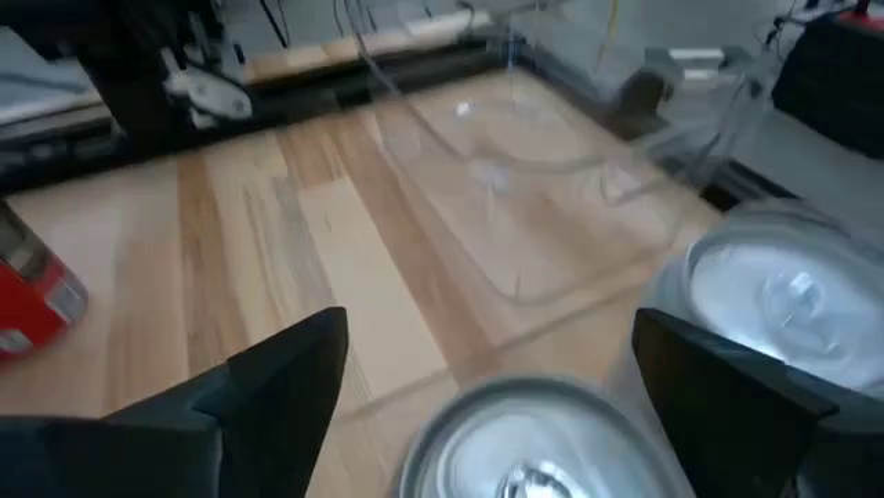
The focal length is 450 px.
Input: Someone named the side of the round aluminium lid at <783, 281> that the can at <44, 298> is on and got it wrong. Which side did they name, right or left?
Output: Right.
Input: From this camera angle, which side of the round aluminium lid at <783, 281> should you search to find the can at <44, 298>: left or right?
Output: Left.
